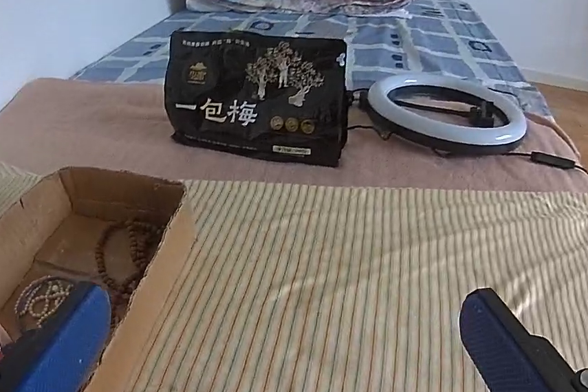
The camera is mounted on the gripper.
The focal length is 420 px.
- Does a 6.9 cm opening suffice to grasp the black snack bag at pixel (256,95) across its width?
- No
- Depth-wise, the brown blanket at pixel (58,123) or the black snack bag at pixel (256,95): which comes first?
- The black snack bag
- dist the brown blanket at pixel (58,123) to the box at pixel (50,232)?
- 29.3 cm
